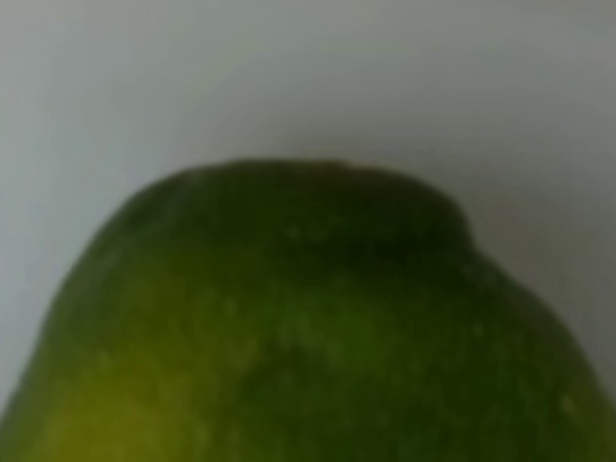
the spot at pixel [420, 147] distance from lens = 13 cm
estimated depth of the spot at pixel [36, 96] = 13 cm
point-to-point distance the spot at pixel [523, 143]–the spot at pixel [36, 96] = 5 cm
the spot at pixel [523, 143] depth value = 13 cm
